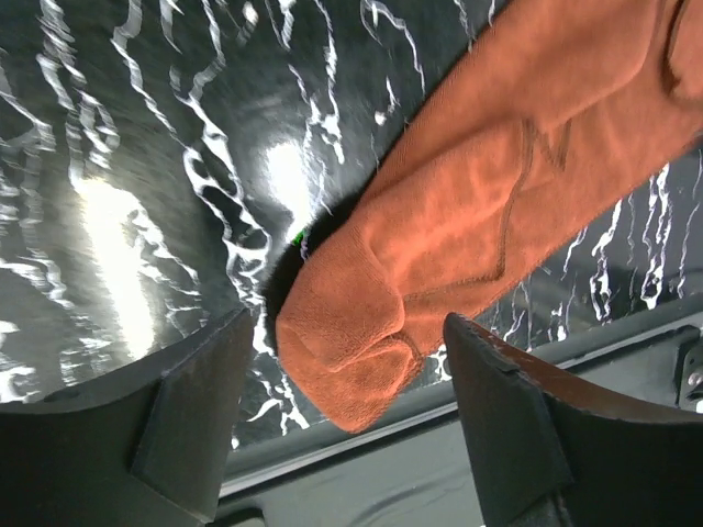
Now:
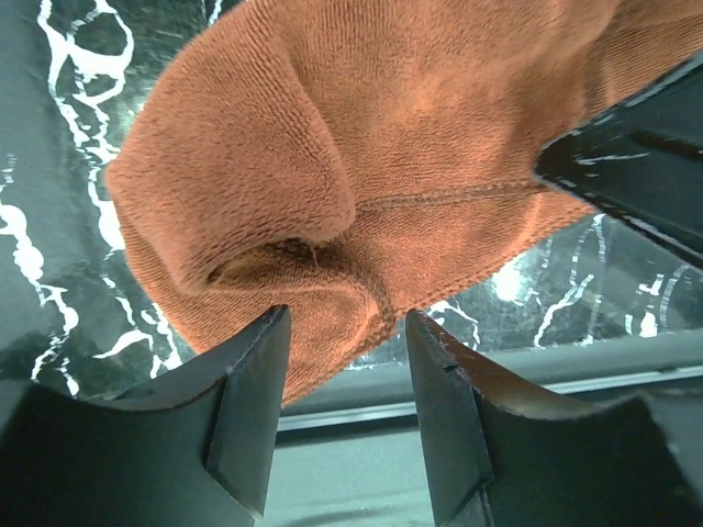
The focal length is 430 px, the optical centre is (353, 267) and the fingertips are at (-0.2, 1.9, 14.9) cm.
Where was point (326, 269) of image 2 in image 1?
[388, 340]
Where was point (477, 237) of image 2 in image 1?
[460, 305]
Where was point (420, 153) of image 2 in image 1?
[422, 270]
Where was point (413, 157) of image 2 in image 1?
[419, 272]
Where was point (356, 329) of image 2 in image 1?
[402, 370]
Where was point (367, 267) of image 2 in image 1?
[403, 333]
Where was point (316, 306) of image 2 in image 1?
[379, 362]
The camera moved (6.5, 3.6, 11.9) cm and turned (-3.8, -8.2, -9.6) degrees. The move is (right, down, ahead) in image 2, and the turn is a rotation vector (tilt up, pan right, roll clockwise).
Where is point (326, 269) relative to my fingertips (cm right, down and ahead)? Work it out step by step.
Match in image 1: (388, 340)
Lens distortion: small
With the camera's turn undone = (388, 340) rotated by (3.8, 8.2, 9.6) degrees = (440, 322)
Disparity in x = 440 − 326 = 114 px
Pixels from centre = 440 − 353 = 87 px
Depth = (focal length × move right − pixels from centre × move ahead) / disparity = (430 × 6.5 − 87 × 11.9) / 114 = (2795 − 1035.3) / 114 = 1759.7 / 114 = 15.4 cm
Right of the camera = (x − centre x) × depth / focal length = (326 − 353) × 15.4 / 430 = -1.0 cm
Down from the camera = (y − centre y) × depth / focal length = (269 − 267) × 15.4 / 430 = 0.1 cm
Offset = (right, down, depth) − fingertips = (-1.0, 0.1, 15.4) − (-0.2, 1.9, 14.9) = (-0.8, -1.8, 0.5) cm
Would the fingertips close on that exact spot? no
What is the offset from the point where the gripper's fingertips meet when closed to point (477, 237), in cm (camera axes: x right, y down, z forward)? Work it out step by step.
Match in image 1: (460, 305)
Lens distortion: small
With the camera's turn undone = (460, 305) rotated by (3.8, 8.2, 9.6) degrees = (521, 301)
Disparity in y = 301 − 237 = 64 px
Pixels from centre = 301 − 267 = 34 px
Depth = (focal length × move down − pixels from centre × move ahead) / disparity = (430 × 3.6 − 34 × 11.9) / 64 = (1548 − 404.6) / 64 = 1143.4 / 64 = 17.9 cm
Right of the camera = (x − centre x) × depth / focal length = (477 − 353) × 17.9 / 430 = 5.2 cm
Down from the camera = (y − centre y) × depth / focal length = (237 − 267) × 17.9 / 430 = -1.2 cm
Offset = (right, down, depth) − fingertips = (5.2, -1.2, 17.9) − (-0.2, 1.9, 14.9) = (5.4, -3.1, 3.0) cm
Would the fingertips close on that exact spot? no
